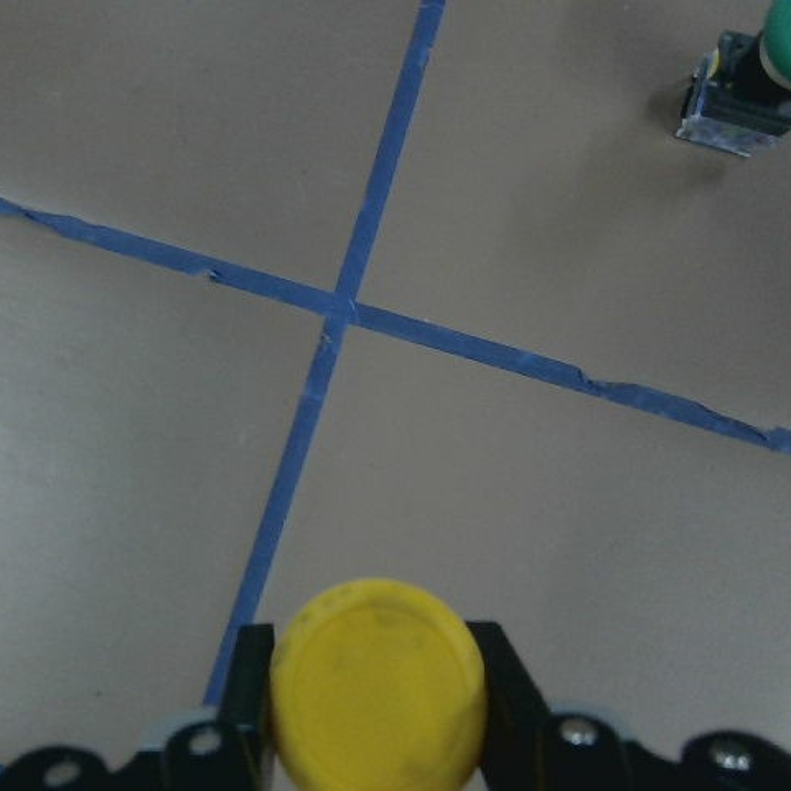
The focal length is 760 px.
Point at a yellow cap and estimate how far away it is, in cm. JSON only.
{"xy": [379, 701], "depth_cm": 13.5}
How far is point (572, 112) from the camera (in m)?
0.321
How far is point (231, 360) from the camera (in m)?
0.329
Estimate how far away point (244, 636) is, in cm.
15.2
